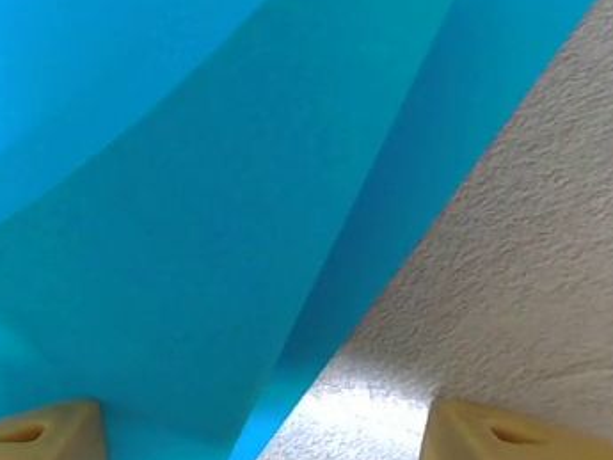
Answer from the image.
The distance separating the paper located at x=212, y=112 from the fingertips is 4.4 centimeters.
